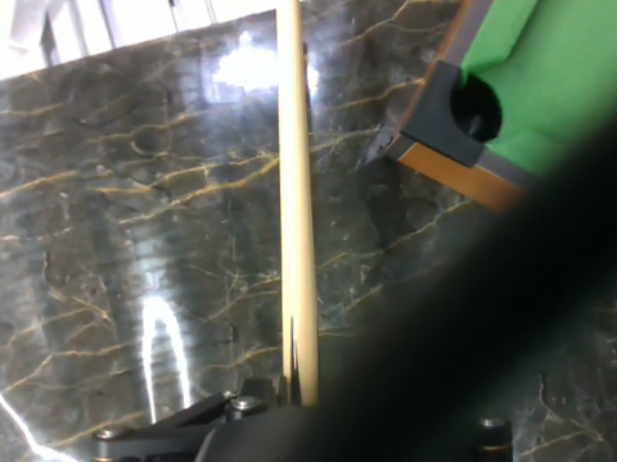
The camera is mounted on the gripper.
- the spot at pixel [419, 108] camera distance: 27.7cm
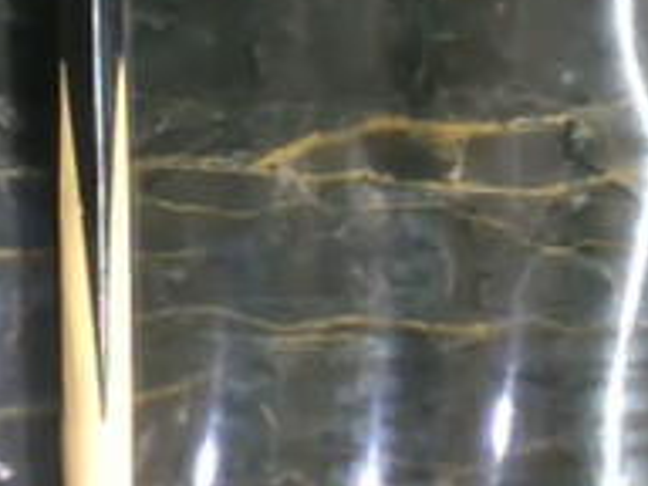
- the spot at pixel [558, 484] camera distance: 36.5cm
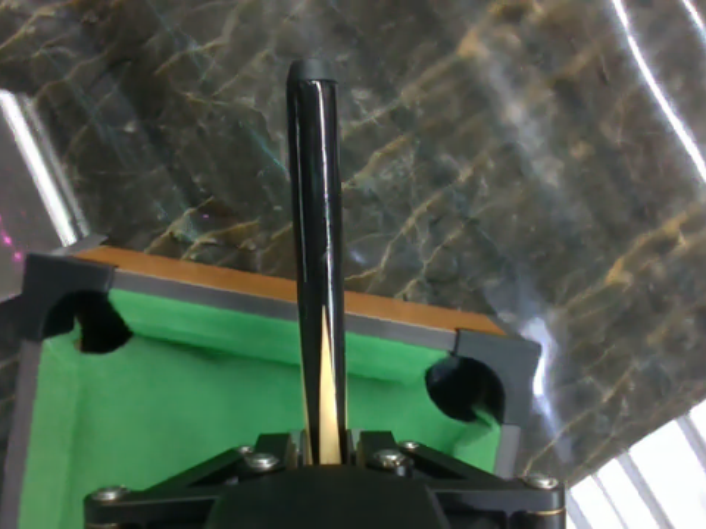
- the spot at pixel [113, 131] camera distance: 36.0cm
